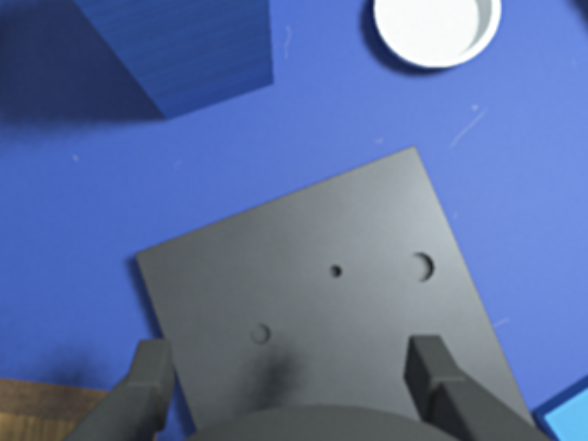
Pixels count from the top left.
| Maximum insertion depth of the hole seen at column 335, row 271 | 0.7 cm |
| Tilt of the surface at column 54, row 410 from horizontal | 89 degrees |
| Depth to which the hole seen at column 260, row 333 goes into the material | 0.4 cm |
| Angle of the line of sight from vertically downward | 6 degrees |
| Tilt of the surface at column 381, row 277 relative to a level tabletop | 0 degrees |
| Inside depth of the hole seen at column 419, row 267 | 0.5 cm |
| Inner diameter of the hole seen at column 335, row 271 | 0.6 cm |
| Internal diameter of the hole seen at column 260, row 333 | 1.0 cm |
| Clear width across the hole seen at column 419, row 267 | 1.4 cm |
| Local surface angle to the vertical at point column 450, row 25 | 90 degrees |
